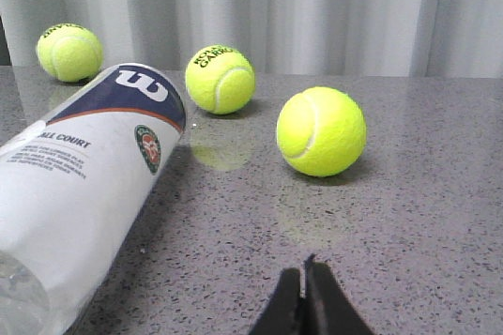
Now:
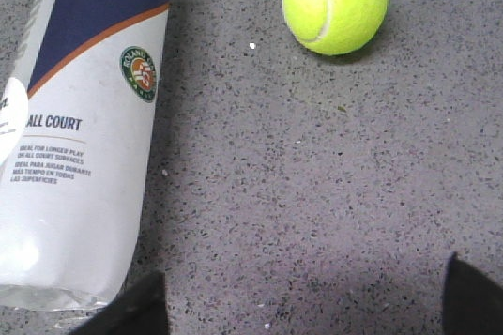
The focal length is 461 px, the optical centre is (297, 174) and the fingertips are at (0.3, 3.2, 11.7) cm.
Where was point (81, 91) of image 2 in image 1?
[96, 129]
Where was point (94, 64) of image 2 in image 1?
[113, 119]
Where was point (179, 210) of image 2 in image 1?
[151, 279]
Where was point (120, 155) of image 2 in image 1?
[116, 182]
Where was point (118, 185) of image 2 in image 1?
[105, 202]
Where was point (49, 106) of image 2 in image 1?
[64, 130]
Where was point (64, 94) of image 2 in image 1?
[80, 127]
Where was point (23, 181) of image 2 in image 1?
[19, 162]
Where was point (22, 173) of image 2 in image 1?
[20, 158]
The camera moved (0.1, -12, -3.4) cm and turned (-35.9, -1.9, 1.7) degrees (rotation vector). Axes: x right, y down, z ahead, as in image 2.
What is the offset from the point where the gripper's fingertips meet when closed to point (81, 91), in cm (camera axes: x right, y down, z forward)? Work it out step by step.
Same point in image 1: (96, 129)
Lens distortion: small
Corrected for the turn = (96, 129) rotated by (35.9, 1.9, -1.7) degrees = (47, -220)
Disparity in y = -220 - 91 = -311 px
Pixels from centre = -220 - 174 = -394 px
Depth = (focal length × move down - pixels from centre × move ahead) / disparity = (461 × (-12) - (-394) × (-3.4)) / (-311) = (-5532 - 1339.6) / (-311) = -6871.6 / (-311) = 22.1 cm
Right of the camera = (x - centre x) × depth / focal length = (81 - 297) × 22.1 / 461 = -10.4 cm
Down from the camera = (y - centre y) × depth / focal length = (91 - 174) × 22.1 / 461 = -4.0 cm
From the fingertips = (right, down, depth) - fingertips = (-10.4, -4.0, 22.1) - (0.3, 3.2, 11.7) = (-10.7, -7.2, 10.4) cm
Between the fingers? no
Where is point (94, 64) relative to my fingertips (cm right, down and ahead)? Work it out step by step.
Same point in image 1: (113, 119)
Lens distortion: small
Corrected for the turn = (113, 119) rotated by (35.9, 1.9, -1.7) degrees = (64, -239)
Disparity in y = -239 - 64 = -303 px
Pixels from centre = -239 - 174 = -413 px
Depth = (focal length × move down - pixels from centre × move ahead) / disparity = (461 × (-12) - (-413) × (-3.4)) / (-303) = (-5532 - 1404.2) / (-303) = -6936.2 / (-303) = 22.9 cm
Right of the camera = (x - centre x) × depth / focal length = (94 - 297) × 22.9 / 461 = -10.1 cm
Down from the camera = (y - centre y) × depth / focal length = (64 - 174) × 22.9 / 461 = -5.5 cm
From the fingertips = (right, down, depth) - fingertips = (-10.1, -5.5, 22.9) - (0.3, 3.2, 11.7) = (-10.4, -8.7, 11.2) cm
Between the fingers? no
